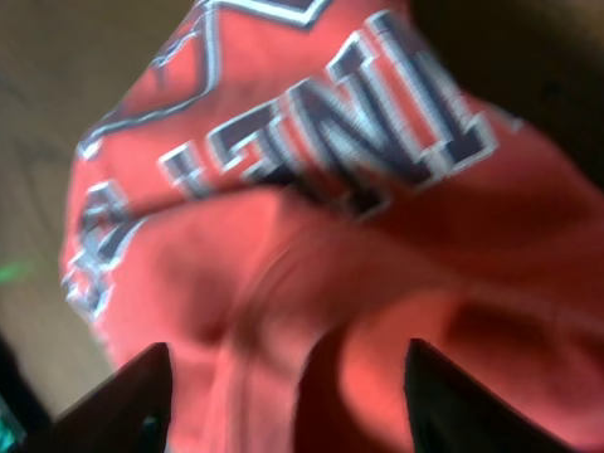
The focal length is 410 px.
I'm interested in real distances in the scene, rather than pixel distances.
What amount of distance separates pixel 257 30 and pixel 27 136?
0.21 metres

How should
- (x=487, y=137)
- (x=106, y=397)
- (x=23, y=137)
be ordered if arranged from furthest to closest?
(x=23, y=137) > (x=487, y=137) > (x=106, y=397)

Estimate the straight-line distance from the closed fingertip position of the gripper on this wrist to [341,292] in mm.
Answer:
23

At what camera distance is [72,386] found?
280 millimetres

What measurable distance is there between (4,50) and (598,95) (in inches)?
12.17

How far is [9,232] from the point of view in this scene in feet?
0.92

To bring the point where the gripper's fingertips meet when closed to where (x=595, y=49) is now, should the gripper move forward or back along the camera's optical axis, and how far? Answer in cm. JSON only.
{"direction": "forward", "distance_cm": 3.1}

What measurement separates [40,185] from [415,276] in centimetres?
25.1

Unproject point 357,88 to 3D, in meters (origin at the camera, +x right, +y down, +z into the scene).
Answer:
(0.013, -0.033, 0.097)

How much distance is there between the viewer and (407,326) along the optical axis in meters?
0.11

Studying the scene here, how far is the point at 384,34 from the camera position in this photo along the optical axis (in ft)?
0.31

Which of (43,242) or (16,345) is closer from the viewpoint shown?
(43,242)

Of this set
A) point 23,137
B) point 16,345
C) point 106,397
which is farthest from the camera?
point 16,345

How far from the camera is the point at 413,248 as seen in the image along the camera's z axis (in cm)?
10.3

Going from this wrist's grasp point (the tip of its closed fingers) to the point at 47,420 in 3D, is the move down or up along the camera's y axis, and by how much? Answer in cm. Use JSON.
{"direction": "down", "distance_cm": 11.4}

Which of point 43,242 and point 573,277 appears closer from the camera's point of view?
point 573,277

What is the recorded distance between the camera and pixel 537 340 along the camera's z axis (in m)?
0.10

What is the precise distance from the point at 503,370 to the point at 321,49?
0.09 meters

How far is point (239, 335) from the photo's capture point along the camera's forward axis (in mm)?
105

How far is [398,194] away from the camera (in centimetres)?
10.1

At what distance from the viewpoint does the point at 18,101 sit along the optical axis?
0.814 ft

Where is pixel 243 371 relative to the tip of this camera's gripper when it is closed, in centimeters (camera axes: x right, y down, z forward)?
(-1.1, 0.3, 1.0)

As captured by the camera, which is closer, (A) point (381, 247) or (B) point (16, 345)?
(A) point (381, 247)

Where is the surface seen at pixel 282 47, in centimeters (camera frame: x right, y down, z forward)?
(-0.5, -4.8, 10.9)

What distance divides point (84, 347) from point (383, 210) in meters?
0.25

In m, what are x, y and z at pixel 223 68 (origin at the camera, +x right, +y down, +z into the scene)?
(-0.024, -0.047, 0.121)

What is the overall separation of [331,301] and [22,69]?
0.26 meters
